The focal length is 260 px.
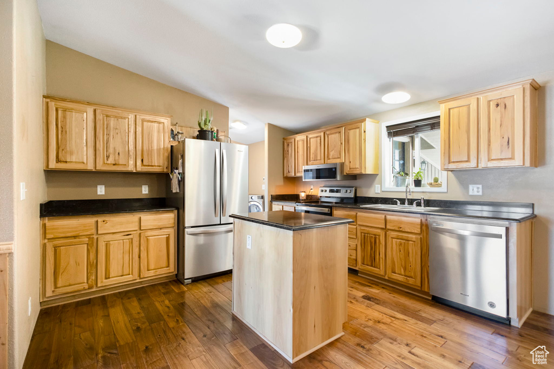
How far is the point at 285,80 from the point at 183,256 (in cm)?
254

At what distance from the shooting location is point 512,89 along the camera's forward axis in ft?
7.89

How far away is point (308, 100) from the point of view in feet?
12.4

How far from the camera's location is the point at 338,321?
2053 mm

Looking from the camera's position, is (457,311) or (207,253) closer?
(457,311)

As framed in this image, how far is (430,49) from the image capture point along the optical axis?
7.52ft

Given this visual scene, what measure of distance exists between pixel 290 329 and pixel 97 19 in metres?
3.31

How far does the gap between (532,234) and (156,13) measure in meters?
4.09

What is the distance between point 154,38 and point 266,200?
320cm

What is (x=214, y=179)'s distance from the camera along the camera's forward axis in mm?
3451

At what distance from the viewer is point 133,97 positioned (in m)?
3.54

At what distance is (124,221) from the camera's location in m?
2.99

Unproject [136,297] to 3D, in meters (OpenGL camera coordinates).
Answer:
(-1.54, -1.24, -2.87)

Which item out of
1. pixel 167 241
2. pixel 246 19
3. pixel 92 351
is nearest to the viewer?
pixel 92 351

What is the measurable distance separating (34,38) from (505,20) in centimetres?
379

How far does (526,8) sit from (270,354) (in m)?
2.96

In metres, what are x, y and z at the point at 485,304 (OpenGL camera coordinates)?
(1.84, -1.07, -2.31)

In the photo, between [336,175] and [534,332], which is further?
[336,175]

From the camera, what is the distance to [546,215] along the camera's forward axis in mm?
2447

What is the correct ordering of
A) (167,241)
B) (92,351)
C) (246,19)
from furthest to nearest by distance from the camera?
(167,241) → (246,19) → (92,351)

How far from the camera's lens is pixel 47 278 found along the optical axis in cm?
257

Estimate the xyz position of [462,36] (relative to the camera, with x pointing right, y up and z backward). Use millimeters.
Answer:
(1480, 1180, -2084)

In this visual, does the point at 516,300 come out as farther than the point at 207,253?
No
